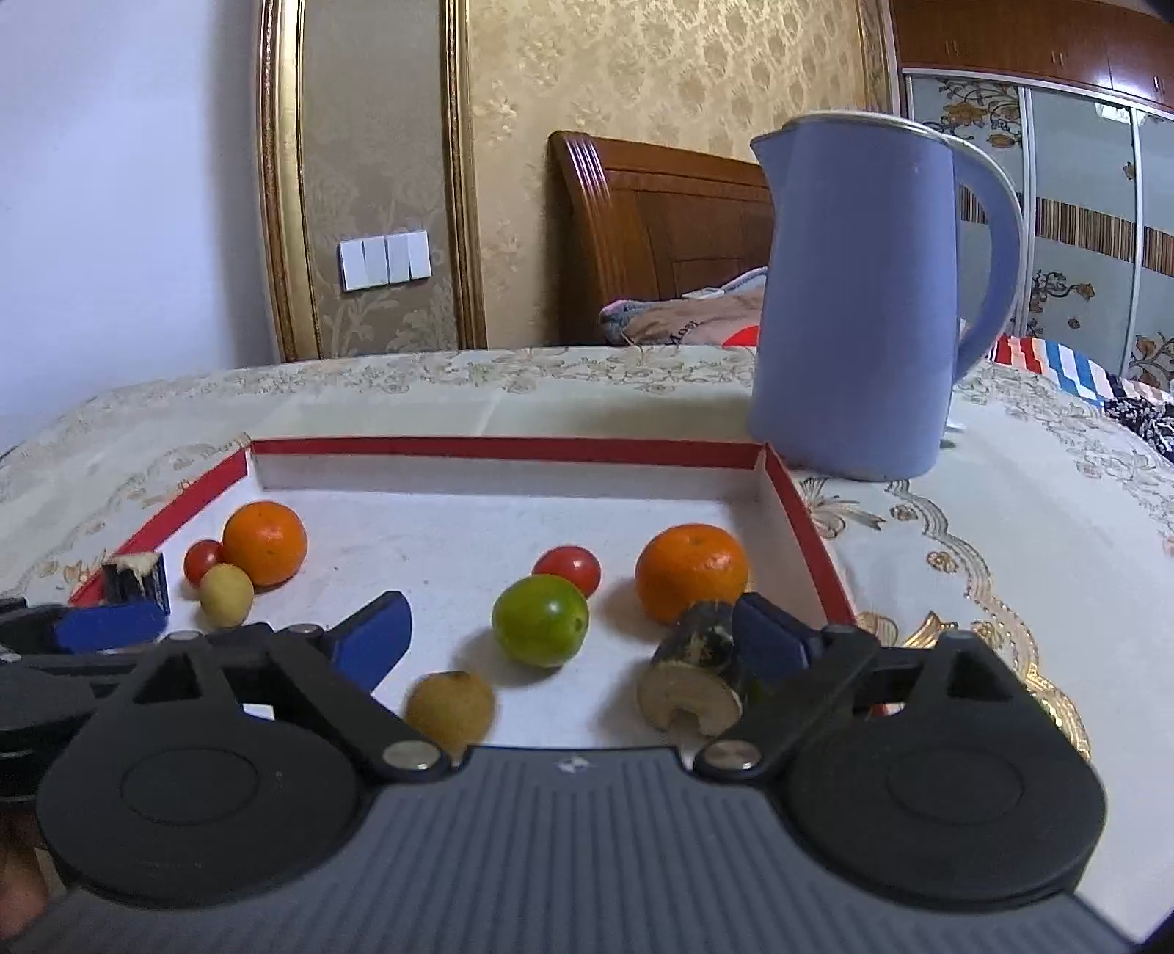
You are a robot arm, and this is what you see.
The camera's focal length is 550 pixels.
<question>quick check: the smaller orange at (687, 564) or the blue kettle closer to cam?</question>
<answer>smaller orange</answer>
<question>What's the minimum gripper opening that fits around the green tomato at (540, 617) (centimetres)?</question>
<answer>3.4</answer>
